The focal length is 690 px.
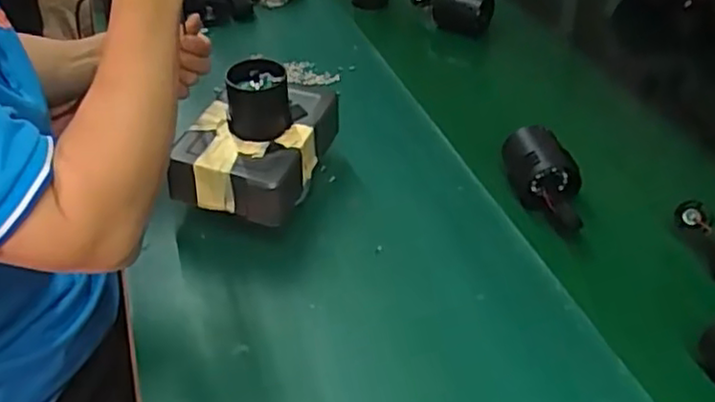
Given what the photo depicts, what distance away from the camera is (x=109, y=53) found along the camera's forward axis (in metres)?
0.467

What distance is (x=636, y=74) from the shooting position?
1.207 metres

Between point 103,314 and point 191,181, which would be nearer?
point 191,181

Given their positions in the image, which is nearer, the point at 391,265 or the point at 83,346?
the point at 391,265

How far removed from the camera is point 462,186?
67.9cm

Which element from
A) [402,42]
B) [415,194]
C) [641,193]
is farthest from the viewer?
[641,193]

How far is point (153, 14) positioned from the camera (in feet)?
1.475

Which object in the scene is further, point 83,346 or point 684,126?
point 684,126

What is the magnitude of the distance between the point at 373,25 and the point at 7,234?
2.379 ft

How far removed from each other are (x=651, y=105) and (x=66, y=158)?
3.321 ft

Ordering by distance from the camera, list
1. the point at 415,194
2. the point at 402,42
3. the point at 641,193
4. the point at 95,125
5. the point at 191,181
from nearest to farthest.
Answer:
the point at 95,125 < the point at 191,181 < the point at 415,194 < the point at 402,42 < the point at 641,193

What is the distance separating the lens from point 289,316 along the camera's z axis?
0.558 m

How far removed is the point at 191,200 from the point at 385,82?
325mm

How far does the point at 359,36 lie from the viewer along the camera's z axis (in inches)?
38.56

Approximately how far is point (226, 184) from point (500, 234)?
246mm

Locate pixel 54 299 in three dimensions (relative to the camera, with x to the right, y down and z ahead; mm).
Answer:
(-296, 95, 666)

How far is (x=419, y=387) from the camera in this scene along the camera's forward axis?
1.672 ft

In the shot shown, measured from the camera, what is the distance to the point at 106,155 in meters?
0.467

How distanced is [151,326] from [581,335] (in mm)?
339

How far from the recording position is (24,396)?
63.9 cm

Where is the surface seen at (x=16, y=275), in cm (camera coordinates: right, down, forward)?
(-31.8, 6.9, 63.5)

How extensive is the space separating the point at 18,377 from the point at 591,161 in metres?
1.049

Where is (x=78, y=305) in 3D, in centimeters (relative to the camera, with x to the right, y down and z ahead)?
(-28.0, 10.5, 68.9)
